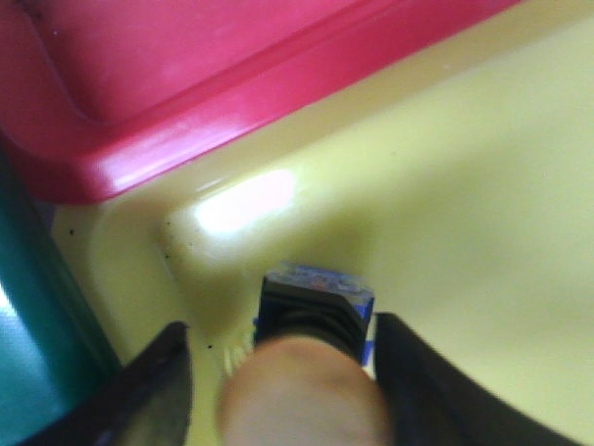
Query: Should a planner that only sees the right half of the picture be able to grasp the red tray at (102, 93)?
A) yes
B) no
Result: B)
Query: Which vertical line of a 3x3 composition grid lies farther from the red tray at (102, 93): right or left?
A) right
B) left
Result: A)
